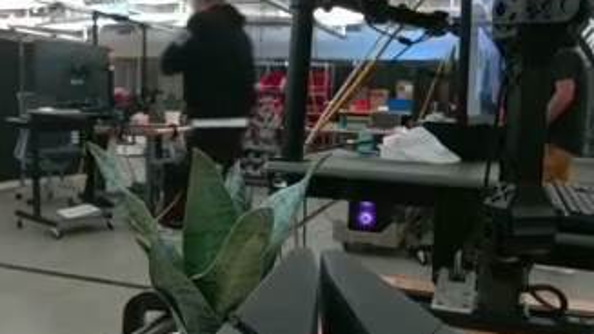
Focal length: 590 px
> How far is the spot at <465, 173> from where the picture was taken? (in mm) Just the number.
943
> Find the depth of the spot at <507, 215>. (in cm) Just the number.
72.0
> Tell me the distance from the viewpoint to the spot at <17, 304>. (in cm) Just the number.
264.2
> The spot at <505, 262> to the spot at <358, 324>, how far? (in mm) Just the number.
727
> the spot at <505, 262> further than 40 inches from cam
no
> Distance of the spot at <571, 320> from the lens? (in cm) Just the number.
72.8
